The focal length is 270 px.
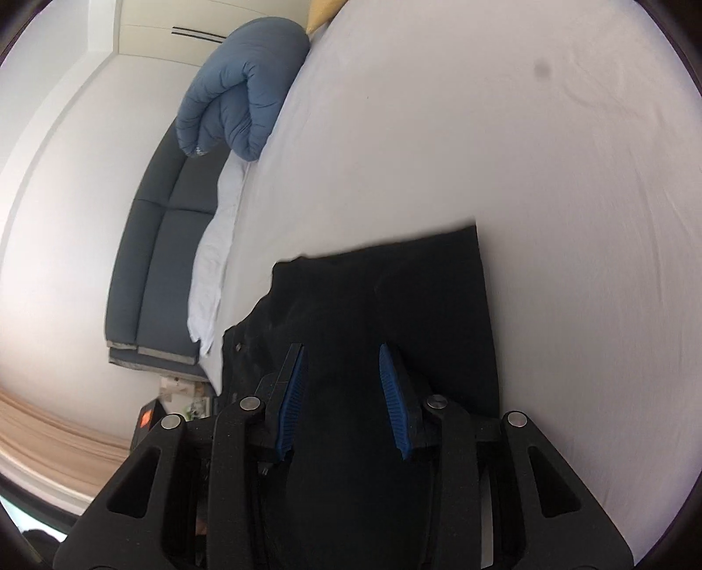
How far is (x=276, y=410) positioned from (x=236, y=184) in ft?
4.720

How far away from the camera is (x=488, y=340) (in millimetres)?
71

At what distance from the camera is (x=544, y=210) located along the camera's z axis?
6.3cm

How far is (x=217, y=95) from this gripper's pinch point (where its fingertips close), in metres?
1.005

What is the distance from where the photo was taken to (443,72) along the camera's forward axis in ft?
0.330

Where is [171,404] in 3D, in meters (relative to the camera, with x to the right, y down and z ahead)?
(-1.133, 0.741, 1.378)

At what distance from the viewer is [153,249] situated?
4.356 feet

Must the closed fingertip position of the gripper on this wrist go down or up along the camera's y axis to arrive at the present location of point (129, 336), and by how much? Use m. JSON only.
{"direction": "down", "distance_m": 0.237}

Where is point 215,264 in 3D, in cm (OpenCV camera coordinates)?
(-61.3, -12.3, 116.1)

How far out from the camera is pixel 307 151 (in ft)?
0.946

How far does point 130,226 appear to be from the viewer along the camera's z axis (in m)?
1.268

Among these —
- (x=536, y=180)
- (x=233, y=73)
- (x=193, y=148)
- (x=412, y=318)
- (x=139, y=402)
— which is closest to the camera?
(x=536, y=180)

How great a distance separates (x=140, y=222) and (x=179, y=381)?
1.039m

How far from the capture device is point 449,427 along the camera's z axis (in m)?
0.062

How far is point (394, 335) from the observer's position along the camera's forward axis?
0.106m

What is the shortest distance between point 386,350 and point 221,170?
6.094 feet

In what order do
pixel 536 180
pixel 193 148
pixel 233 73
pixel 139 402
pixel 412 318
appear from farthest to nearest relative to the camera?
pixel 139 402, pixel 193 148, pixel 233 73, pixel 412 318, pixel 536 180

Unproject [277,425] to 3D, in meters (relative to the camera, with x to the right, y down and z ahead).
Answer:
(-0.018, 0.036, 0.064)

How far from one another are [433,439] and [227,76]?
0.956 m

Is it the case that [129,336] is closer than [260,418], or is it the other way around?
[260,418]

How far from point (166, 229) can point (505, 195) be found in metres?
1.794

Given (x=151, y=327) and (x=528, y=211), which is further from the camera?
(x=151, y=327)

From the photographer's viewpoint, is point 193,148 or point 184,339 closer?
point 193,148

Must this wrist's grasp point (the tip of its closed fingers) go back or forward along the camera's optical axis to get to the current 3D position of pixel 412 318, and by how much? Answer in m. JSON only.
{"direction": "back", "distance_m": 0.030}

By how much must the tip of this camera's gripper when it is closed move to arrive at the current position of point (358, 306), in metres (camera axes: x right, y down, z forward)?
(0.005, -0.029, 0.003)

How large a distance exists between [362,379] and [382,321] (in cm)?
2.9

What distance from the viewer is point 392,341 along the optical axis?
0.348ft
